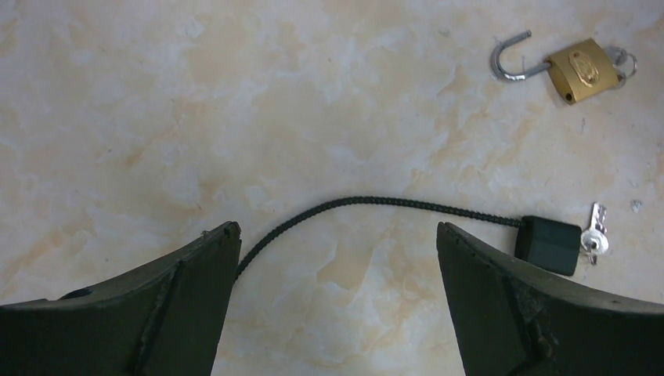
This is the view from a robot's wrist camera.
my fingertips and the brass padlock at [582, 66], less than 8 centimetres apart?
no

Where is the small silver key at [593, 236] left-right relative to the gripper fingers, and how far? Give it in centimeters. A rough figure will do.
right 17

how far ahead along the gripper direction is the small silver key at [593, 236]
Give it in centimeters. A rough figure will do. Just the number.
4

